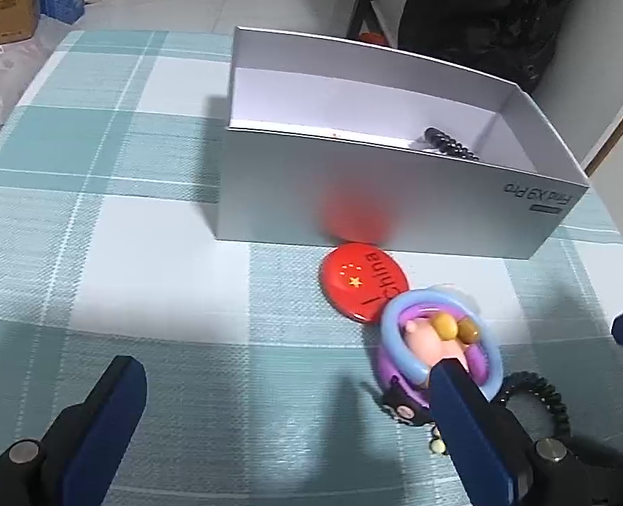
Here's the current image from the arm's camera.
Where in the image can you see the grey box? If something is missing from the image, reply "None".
x=397, y=200
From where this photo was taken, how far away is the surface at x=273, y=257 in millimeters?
192
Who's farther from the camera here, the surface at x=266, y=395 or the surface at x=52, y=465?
surface at x=266, y=395
